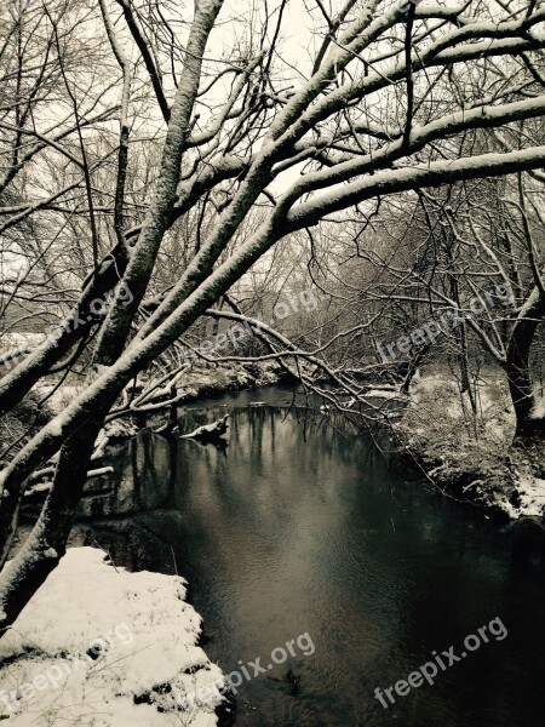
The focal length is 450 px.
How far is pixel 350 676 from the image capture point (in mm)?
6270

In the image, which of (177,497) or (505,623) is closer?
(505,623)

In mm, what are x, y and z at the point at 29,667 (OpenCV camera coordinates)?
(-2900, 3623, 5398)

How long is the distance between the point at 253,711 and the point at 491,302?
10.0 m

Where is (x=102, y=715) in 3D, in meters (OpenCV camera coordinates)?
(-1.85, 3.82, 4.90)

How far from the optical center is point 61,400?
59.4 feet

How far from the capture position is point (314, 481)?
1296cm

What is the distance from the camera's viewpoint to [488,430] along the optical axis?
42.0 ft

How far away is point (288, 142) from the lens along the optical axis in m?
2.42

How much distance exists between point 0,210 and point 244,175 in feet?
8.12

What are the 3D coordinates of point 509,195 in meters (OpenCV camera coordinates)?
(5.48, -3.88, 10.46)

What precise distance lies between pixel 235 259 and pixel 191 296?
1.01 feet

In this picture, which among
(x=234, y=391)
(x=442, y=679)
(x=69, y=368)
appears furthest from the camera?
(x=234, y=391)

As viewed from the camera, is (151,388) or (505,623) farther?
(505,623)

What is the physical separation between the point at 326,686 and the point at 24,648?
13.0ft

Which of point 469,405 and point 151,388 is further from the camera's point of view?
point 469,405

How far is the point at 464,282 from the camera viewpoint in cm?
1230

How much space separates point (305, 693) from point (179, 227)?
37.2 ft

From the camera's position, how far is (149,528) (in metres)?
10.5

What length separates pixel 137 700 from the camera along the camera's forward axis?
5.26 metres

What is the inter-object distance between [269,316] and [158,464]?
22.0 metres

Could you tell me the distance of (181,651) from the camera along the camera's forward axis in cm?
609

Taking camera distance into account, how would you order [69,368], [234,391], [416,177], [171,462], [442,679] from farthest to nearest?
[234,391], [171,462], [442,679], [69,368], [416,177]
